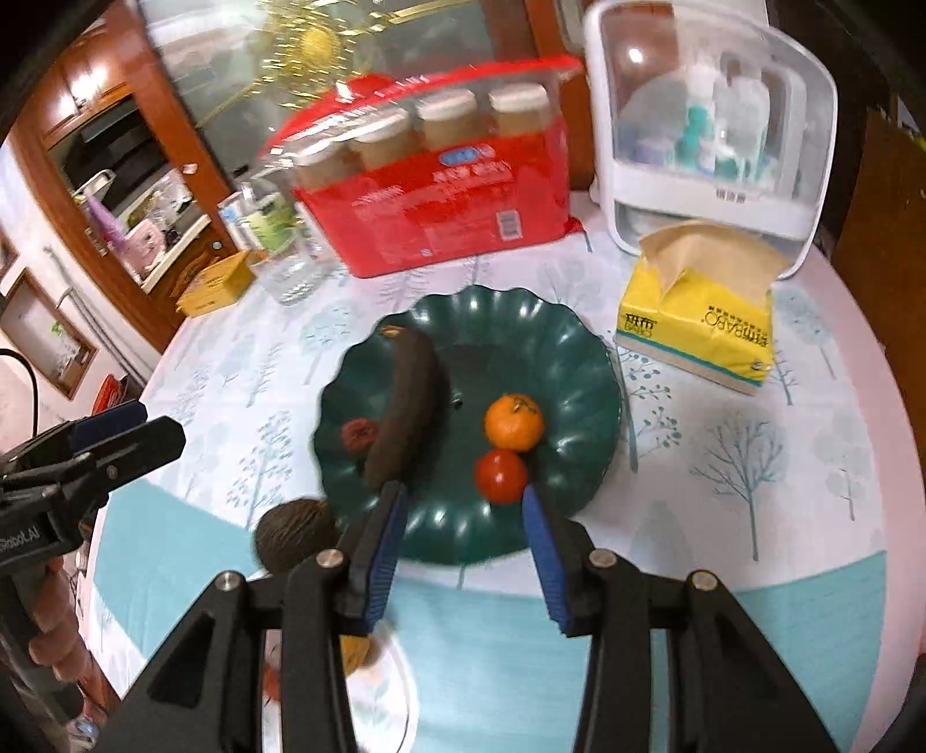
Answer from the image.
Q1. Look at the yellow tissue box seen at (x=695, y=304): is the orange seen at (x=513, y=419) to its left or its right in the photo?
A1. left

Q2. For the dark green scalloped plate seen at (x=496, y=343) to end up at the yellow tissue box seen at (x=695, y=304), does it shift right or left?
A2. right

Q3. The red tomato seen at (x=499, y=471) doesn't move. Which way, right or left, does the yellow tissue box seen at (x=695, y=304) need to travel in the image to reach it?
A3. left

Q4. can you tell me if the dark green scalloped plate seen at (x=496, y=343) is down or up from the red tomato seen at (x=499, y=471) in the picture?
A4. up

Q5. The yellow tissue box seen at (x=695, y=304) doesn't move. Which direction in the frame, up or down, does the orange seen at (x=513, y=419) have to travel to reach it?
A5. up

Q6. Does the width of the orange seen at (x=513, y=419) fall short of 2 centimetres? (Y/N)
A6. N

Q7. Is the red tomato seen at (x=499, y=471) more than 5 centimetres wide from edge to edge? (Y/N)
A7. N

